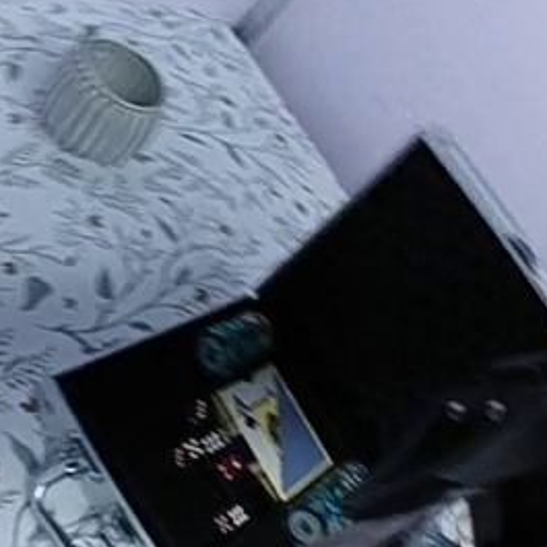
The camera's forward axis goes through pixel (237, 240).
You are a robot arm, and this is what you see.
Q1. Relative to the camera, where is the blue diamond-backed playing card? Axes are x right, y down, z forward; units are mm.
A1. [15, 119, 502]

